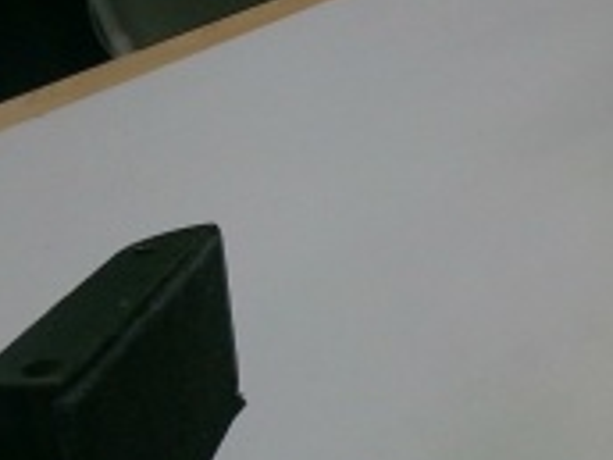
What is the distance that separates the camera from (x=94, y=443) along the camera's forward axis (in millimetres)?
76

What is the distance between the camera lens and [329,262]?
0.963 ft

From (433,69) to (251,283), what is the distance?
17.5 cm

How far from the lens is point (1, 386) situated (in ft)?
0.241

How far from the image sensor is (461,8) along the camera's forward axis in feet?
1.545

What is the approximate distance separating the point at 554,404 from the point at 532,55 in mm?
237

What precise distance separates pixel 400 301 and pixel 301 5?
0.331 meters

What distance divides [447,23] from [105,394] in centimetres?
41.4

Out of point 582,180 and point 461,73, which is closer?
point 582,180

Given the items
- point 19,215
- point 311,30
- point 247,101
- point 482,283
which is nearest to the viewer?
point 482,283

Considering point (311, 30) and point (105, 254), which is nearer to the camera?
point (105, 254)

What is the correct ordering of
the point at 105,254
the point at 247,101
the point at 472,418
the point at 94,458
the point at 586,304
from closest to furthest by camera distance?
the point at 94,458, the point at 472,418, the point at 586,304, the point at 105,254, the point at 247,101

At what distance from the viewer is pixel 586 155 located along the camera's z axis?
0.306 metres

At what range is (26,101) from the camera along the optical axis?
1.685ft

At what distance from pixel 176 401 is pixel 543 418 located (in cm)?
14.3

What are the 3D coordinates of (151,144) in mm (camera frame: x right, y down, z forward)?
(-75, -42, 418)

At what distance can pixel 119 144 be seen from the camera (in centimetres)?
42.7

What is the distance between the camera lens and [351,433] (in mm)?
222

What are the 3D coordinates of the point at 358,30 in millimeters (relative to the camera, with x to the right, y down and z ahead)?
(33, -119, 482)

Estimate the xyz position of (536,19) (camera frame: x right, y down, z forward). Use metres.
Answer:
(0.129, -0.119, 0.431)

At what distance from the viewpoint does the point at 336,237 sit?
0.305 metres

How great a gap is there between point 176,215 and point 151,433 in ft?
0.884

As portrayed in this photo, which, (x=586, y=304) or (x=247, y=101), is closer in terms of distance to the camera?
(x=586, y=304)
